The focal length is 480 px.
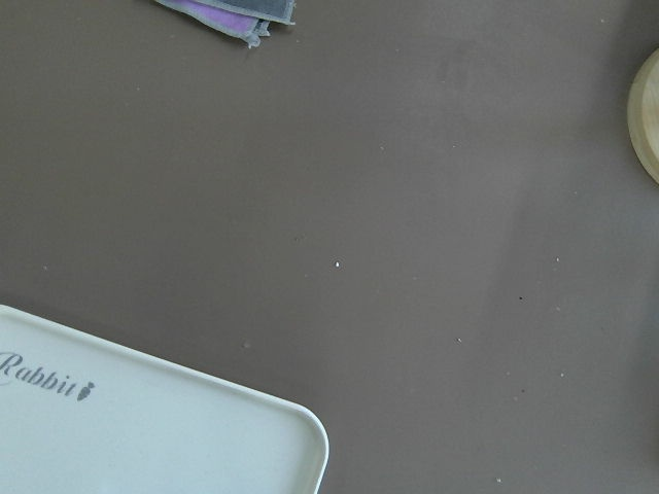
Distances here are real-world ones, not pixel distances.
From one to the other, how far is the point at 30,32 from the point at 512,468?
53.1cm

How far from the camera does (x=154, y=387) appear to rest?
37.3 centimetres

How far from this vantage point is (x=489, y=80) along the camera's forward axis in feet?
1.304

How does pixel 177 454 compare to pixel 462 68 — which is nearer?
pixel 177 454

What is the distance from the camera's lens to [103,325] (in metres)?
0.379

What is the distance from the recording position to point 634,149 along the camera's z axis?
15.47 inches

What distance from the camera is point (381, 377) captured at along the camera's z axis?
0.377 meters

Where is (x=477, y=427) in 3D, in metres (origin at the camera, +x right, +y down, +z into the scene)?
(0.115, 0.143, 0.375)

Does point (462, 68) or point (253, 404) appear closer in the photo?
point (253, 404)

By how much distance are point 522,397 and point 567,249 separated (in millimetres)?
125

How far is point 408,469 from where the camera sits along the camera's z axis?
1.219ft

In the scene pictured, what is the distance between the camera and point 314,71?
0.397 m

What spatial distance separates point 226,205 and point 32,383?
0.206 m

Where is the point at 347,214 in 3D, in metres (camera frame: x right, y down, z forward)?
(0.014, -0.025, 0.388)

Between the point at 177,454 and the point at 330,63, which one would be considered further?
the point at 330,63

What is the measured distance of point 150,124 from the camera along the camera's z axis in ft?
1.288

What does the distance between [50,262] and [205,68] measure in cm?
20.2

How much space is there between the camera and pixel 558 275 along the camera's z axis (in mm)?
385

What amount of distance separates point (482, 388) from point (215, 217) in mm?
253

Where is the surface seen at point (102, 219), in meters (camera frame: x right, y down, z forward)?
(-0.185, -0.021, 0.386)

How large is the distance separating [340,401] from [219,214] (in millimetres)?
178
